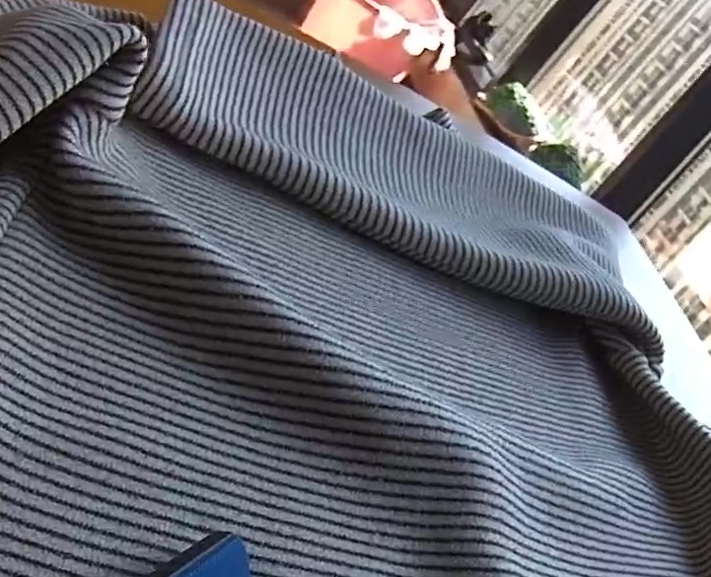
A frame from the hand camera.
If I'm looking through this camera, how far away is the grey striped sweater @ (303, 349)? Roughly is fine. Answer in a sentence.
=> The camera sees the grey striped sweater @ (303, 349) at a depth of 20 cm.
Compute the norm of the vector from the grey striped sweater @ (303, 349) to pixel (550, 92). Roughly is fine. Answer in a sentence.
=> From the grey striped sweater @ (303, 349) to pixel (550, 92) it is 190 cm.
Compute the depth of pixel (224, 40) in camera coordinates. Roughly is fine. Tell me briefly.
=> The scene depth at pixel (224, 40) is 29 cm.
